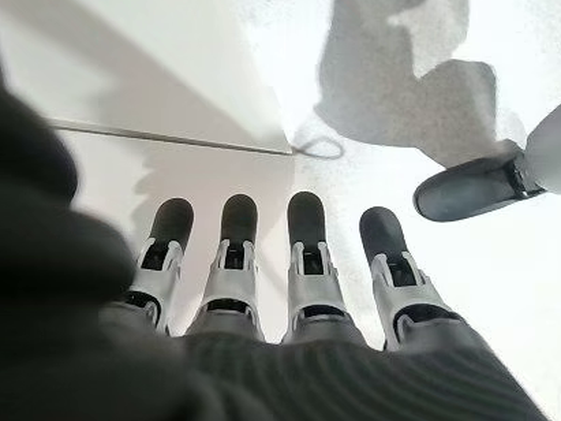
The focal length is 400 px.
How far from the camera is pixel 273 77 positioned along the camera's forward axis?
0.55 meters

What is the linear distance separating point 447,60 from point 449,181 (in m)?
0.14

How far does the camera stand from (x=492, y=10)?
1.604 feet

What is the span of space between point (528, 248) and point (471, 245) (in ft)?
0.20

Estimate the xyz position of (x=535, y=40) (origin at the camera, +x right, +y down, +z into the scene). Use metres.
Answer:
(0.281, -0.189, 0.484)

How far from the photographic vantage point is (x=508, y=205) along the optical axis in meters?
0.50

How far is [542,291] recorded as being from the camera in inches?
20.38

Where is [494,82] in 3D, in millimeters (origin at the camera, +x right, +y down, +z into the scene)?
(245, -147, 500)

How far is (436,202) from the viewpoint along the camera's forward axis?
1.668 ft

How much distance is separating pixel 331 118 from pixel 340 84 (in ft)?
0.14

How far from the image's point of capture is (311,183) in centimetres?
56.5

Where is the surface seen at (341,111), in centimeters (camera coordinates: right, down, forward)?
(7.8, -12.9, 54.3)

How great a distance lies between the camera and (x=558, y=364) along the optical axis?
0.52 meters

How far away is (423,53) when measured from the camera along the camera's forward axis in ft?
1.68

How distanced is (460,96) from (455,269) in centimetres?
21.3

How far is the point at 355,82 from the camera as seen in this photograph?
0.53 metres

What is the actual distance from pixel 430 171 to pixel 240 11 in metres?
0.33

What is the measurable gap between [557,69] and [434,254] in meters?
0.25
